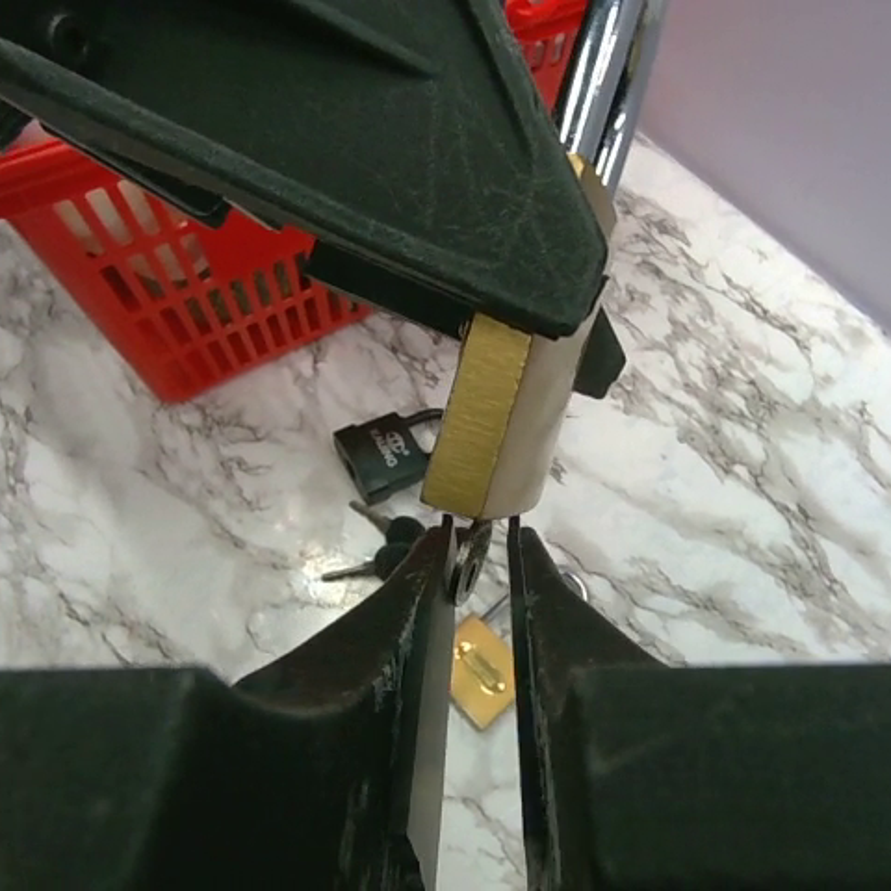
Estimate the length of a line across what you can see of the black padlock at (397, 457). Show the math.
True size ≈ 5.3 cm
Opposite edges: (384, 416), (408, 487)
Size in the image = √((408 - 384)² + (487 - 416)²) = 75 px
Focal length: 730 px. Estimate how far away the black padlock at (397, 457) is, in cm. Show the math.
Depth = focal length · true size / size in the image = 730 · 5.3 / 75 = 51.6 cm
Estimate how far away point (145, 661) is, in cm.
44.1
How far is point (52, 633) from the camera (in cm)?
44.3
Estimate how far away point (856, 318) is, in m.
0.637
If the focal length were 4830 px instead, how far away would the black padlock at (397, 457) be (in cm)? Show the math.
Depth = focal length · true size / size in the image = 4830 · 5.3 / 75 = 341.3 cm
